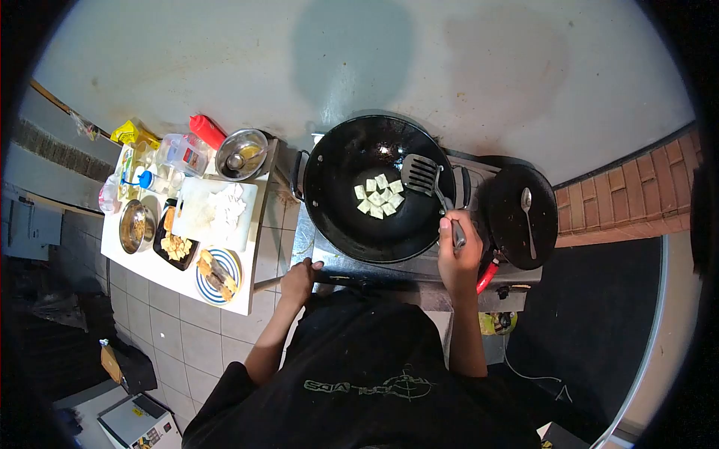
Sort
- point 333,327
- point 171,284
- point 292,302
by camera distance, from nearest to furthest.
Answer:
point 333,327 → point 292,302 → point 171,284

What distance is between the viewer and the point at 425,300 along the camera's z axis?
0.638 meters

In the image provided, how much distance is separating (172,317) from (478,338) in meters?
1.913

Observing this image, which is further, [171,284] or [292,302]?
[171,284]

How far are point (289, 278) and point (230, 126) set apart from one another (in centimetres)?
53.8

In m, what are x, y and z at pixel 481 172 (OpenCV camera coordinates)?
(0.350, -0.137, 0.569)

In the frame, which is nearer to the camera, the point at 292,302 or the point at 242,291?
the point at 292,302

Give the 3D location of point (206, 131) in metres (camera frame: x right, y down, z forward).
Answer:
(-0.477, -0.289, 0.580)

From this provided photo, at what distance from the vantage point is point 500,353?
45.70 inches

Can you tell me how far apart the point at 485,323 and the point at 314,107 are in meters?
1.270

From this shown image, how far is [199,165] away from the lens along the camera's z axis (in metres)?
0.669

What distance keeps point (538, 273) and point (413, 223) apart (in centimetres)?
47.5

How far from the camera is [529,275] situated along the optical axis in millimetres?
536

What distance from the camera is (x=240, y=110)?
22.59 inches

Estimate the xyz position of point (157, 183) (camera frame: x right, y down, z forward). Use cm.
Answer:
(-70.1, -13.5, 58.5)

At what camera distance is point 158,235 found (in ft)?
2.059

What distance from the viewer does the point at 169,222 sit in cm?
64.1

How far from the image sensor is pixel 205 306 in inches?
49.89

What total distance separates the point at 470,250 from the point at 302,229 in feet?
1.588

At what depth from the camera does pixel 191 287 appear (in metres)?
0.618

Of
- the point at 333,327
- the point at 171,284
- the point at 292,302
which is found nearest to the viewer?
the point at 333,327

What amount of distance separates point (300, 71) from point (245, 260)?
55.6 cm
